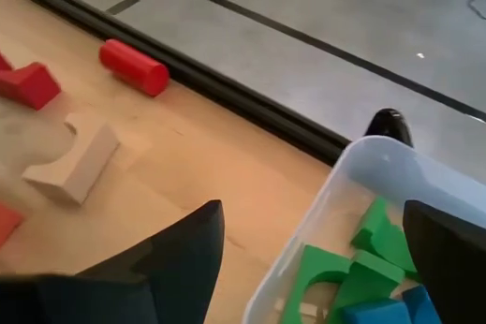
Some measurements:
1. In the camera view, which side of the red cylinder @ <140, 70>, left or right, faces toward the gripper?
right
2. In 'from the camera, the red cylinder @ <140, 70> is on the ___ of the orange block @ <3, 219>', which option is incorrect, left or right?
left
